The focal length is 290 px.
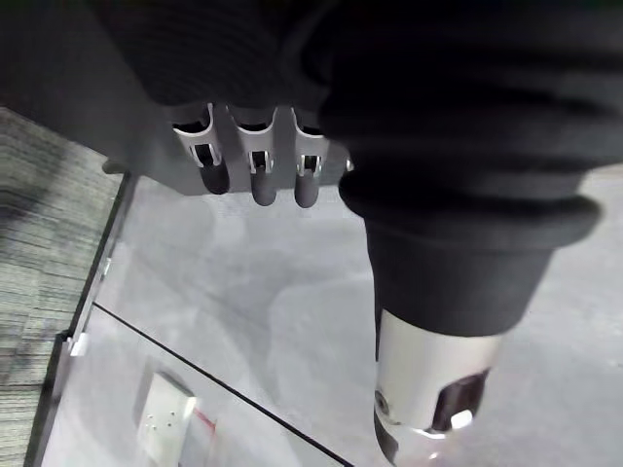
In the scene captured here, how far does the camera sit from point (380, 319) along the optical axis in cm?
6.9

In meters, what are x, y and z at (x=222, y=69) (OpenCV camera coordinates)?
(-0.021, -0.038, 0.065)

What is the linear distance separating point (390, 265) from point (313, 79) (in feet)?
0.130

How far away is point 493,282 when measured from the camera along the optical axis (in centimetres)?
5.0

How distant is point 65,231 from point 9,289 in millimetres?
127

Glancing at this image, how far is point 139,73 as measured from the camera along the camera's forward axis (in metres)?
0.066

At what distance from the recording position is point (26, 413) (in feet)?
1.694

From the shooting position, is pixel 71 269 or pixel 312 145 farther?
pixel 71 269

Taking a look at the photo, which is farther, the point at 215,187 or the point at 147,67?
the point at 215,187

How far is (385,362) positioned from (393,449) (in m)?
0.032

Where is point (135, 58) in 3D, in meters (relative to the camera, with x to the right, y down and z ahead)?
(-0.039, -0.039, 0.063)

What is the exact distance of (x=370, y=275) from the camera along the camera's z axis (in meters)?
0.233

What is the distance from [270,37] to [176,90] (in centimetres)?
3.1

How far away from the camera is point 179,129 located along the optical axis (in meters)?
0.128

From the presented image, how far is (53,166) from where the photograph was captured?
525 mm

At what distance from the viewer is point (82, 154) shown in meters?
0.557

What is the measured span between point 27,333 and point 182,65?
2.269 ft

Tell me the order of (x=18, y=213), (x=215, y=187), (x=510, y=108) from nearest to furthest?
1. (x=510, y=108)
2. (x=215, y=187)
3. (x=18, y=213)

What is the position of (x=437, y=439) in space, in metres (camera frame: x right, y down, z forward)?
(0.029, 0.048, 0.071)

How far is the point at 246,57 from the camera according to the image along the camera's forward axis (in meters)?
0.060

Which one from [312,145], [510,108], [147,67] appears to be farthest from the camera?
[312,145]

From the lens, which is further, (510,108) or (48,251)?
(48,251)

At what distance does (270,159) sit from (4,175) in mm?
595
